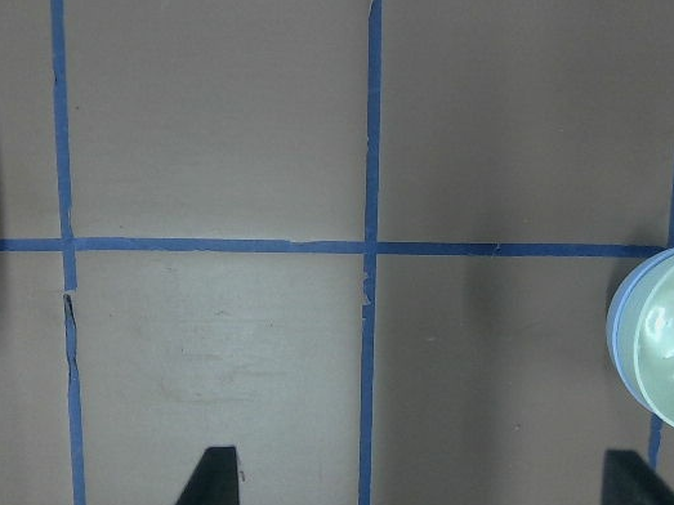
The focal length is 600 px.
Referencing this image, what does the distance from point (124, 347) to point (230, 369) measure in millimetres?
88

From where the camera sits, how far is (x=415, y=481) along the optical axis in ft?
1.627

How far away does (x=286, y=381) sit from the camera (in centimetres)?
48.9

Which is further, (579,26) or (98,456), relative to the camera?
(98,456)

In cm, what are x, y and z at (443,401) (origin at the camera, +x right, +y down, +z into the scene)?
(8.8, 12.3, 48.7)

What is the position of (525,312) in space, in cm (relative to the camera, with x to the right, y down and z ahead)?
(15.2, 4.8, 47.8)

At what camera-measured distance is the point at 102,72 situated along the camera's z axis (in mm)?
466

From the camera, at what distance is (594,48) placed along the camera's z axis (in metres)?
0.453

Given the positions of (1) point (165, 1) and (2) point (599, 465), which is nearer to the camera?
(1) point (165, 1)

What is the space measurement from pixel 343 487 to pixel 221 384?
0.443ft

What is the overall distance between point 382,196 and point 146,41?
0.705 ft

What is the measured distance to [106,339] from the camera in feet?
1.608

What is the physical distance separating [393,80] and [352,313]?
185 mm

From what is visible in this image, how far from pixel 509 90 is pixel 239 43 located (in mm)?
210

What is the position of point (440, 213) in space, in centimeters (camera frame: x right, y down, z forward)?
(8.1, -3.1, 47.1)

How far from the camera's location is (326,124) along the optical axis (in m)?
0.466

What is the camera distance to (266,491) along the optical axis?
50.1 cm

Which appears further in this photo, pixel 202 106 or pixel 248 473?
pixel 248 473

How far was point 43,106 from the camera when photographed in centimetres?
47.1

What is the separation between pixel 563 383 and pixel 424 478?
14.0cm

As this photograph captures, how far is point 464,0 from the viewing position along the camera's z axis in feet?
1.485
